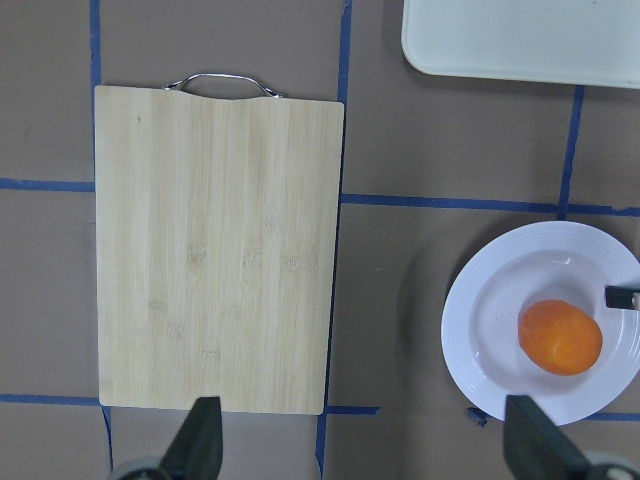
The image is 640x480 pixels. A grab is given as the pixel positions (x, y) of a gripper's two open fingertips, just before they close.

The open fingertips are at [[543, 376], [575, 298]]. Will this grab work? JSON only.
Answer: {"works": true}

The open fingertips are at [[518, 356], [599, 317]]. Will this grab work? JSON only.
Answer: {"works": true}

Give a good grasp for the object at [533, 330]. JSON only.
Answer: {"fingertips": [[530, 371], [587, 302]]}

